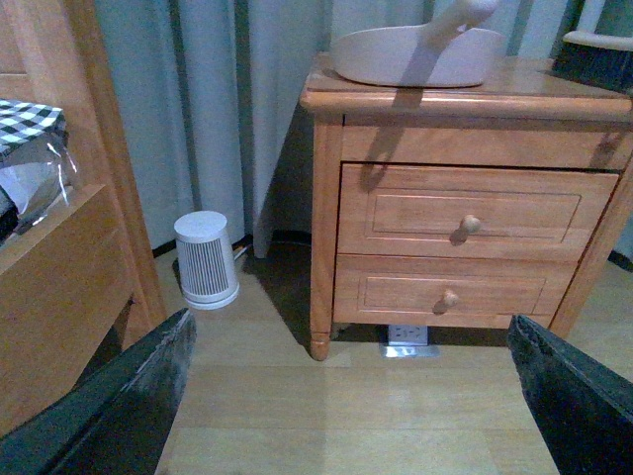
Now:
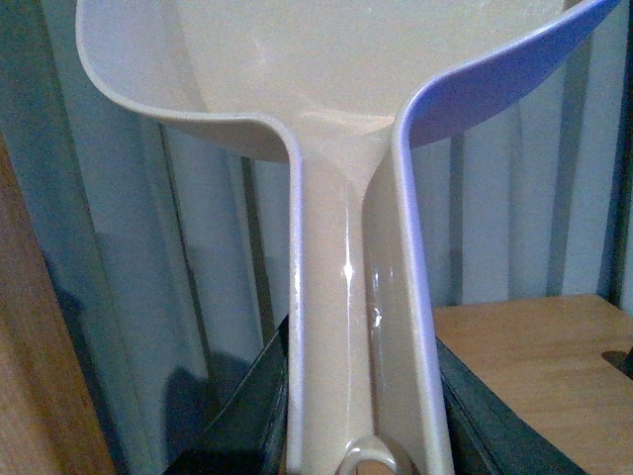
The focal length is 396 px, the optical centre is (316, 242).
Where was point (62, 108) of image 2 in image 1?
out of view
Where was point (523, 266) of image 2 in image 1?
hidden
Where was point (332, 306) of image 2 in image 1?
moved
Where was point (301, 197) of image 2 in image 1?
moved
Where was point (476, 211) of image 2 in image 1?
hidden
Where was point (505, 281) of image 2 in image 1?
hidden
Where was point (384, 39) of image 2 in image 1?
out of view
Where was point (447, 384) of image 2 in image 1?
on the gripper
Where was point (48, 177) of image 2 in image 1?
out of view
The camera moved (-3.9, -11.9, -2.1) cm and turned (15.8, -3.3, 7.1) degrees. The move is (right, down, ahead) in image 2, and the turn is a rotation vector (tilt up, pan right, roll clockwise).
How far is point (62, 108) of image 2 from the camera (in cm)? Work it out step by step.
Same point in image 1: out of view, so can't triangulate
Depth by eye ≈ 62.2 cm
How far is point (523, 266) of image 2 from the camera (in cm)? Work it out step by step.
Same point in image 1: hidden, so can't triangulate
Depth by eye ≈ 74.0 cm
